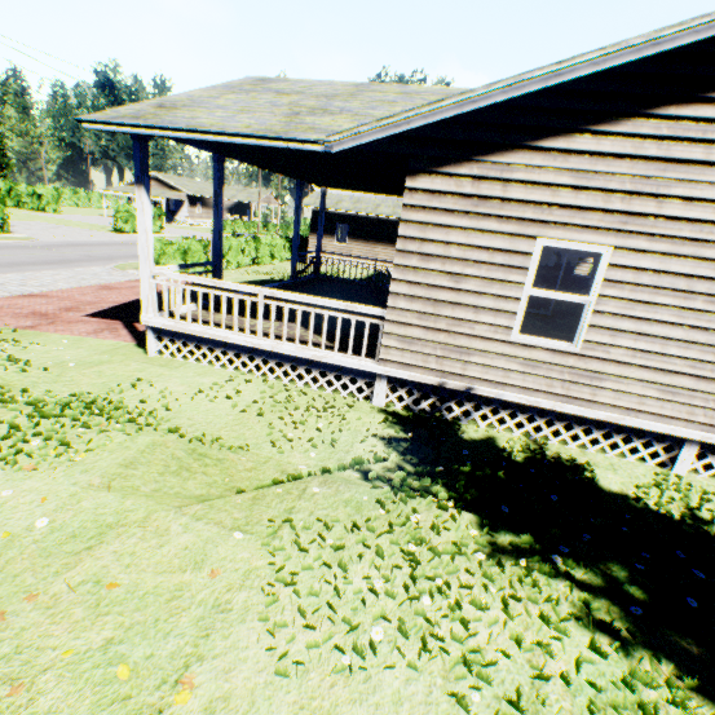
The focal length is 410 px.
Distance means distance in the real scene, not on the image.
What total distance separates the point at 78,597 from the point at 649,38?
776 cm

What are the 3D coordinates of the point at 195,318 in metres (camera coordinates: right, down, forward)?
(-3.61, -0.85, 9.21)

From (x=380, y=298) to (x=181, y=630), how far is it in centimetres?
1292

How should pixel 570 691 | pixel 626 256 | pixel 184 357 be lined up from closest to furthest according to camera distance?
pixel 570 691, pixel 626 256, pixel 184 357

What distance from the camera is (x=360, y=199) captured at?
32.4 metres

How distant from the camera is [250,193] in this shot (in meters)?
70.6

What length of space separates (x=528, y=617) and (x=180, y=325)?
7628 mm

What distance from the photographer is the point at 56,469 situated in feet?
13.5

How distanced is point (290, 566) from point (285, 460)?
247 centimetres

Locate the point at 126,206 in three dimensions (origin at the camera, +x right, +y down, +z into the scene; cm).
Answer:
(-2146, -1396, 3866)

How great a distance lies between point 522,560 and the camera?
340cm

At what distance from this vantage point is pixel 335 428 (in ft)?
21.9

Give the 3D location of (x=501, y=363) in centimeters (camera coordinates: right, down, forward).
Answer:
(238, 12, 691)

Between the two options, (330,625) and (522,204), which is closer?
(330,625)

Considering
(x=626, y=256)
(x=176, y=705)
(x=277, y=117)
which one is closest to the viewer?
(x=176, y=705)

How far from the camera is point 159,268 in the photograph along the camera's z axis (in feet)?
28.0

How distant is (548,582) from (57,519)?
13.6 feet

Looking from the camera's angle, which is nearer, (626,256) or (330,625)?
(330,625)

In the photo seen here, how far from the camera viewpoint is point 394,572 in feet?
10.6

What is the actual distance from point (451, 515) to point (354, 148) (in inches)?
204

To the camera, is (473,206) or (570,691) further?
(473,206)

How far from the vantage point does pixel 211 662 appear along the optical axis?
243 cm

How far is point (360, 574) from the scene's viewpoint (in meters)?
3.16
